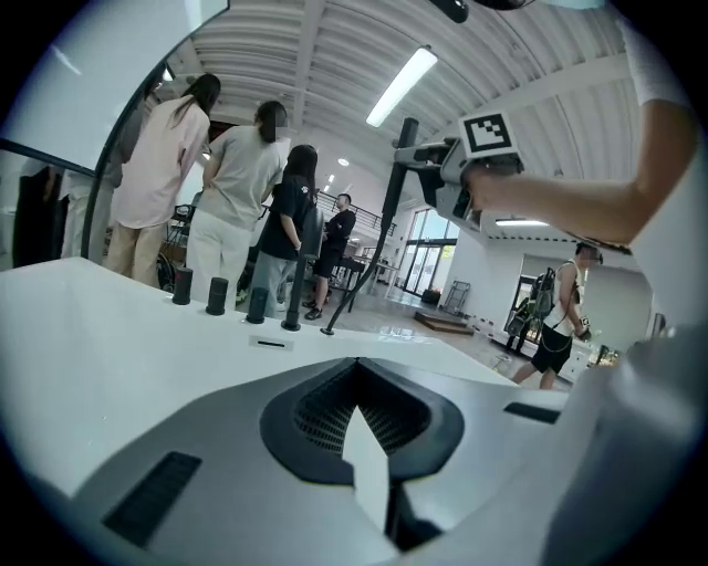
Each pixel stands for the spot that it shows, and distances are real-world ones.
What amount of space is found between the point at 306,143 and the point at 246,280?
2.424m

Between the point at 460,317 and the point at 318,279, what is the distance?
4.237m

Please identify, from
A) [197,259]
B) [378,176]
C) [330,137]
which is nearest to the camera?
[197,259]

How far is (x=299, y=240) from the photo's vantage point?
106.7 centimetres

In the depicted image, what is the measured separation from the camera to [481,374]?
0.467 m

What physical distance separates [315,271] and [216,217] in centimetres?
148.1

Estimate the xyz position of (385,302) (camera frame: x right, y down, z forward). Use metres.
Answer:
(0.667, 0.487, 3.363)

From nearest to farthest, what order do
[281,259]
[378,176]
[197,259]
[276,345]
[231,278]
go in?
[276,345]
[197,259]
[231,278]
[281,259]
[378,176]

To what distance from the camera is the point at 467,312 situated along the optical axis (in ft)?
13.551

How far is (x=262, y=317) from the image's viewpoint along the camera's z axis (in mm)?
382

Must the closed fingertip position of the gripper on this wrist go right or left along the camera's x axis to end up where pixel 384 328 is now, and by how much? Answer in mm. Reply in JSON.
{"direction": "right", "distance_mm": 459}

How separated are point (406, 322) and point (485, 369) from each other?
273.0 cm

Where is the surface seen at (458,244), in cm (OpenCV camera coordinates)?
(338.2, -108.3, 479.4)

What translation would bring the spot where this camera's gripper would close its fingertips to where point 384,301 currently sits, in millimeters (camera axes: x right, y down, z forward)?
(633, 409, 3241)

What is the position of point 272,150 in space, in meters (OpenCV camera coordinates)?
(-0.441, -0.705, 0.737)

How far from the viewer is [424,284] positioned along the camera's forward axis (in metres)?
5.220

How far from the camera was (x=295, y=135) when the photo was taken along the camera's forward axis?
220.4cm

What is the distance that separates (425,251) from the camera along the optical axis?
522.5 centimetres

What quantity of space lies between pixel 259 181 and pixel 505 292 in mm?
5090

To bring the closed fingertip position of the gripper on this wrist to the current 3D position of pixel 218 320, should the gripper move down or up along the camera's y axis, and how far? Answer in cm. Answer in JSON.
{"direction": "down", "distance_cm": 4.3}

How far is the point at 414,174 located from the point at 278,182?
2.850 meters

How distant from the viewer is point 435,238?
16.614 ft

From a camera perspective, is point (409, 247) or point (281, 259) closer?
point (281, 259)

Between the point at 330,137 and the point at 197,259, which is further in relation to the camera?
the point at 330,137

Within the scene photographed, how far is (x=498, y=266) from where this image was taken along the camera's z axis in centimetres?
360.6

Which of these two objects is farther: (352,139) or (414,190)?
(414,190)

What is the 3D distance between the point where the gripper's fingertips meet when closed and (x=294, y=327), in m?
0.349
